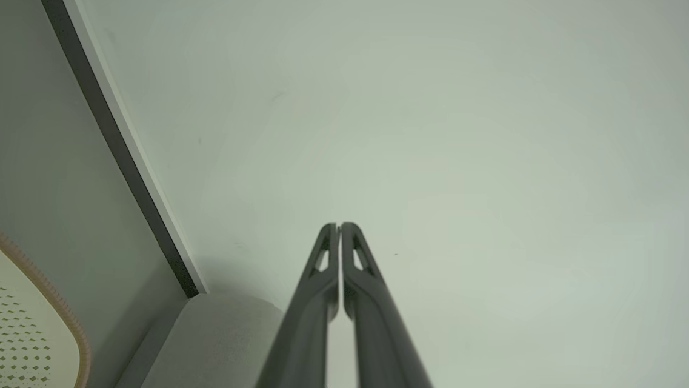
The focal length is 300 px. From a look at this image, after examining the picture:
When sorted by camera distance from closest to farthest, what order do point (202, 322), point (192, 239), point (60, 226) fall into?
point (60, 226) → point (202, 322) → point (192, 239)

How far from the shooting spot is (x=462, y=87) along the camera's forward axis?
0.556m

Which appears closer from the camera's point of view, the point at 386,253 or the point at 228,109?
the point at 228,109

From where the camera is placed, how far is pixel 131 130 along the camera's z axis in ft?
1.919

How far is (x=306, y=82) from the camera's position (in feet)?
1.811

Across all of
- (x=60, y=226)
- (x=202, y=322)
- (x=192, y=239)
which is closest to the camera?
(x=60, y=226)

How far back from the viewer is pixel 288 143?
0.613 meters

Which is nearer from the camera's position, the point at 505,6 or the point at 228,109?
the point at 505,6

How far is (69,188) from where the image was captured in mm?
505

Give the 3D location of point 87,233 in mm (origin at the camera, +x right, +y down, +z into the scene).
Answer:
(-499, 76, 536)

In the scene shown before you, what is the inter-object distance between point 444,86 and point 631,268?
0.710 meters

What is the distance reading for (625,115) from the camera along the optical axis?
56.9 cm

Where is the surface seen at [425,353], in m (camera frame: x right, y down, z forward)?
(0.268, 0.528, 0.964)

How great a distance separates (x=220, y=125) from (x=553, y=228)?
0.783 metres

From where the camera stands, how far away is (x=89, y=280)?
530 millimetres

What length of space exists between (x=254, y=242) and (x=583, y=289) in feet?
2.948

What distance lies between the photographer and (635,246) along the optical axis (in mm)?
717

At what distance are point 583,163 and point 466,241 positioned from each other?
28.7cm

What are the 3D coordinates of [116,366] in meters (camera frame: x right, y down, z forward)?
(-0.478, 0.362, 0.566)

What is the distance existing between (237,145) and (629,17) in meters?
0.729

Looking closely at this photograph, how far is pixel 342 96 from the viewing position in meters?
0.566

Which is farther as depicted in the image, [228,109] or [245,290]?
[245,290]

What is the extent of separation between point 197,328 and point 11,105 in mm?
503
